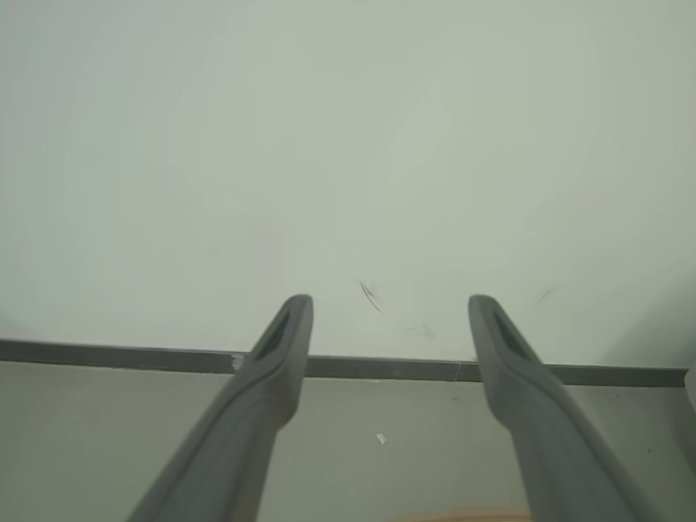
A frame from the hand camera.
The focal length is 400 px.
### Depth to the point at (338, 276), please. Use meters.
0.540 meters.

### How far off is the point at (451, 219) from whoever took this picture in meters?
0.474 meters.

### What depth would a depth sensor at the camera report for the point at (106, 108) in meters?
0.440 meters.

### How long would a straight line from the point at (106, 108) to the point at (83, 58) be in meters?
0.050 meters.

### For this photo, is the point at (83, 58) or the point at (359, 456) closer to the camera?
The point at (83, 58).

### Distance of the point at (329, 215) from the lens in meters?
0.489 meters.

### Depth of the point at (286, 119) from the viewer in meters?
0.426 meters.

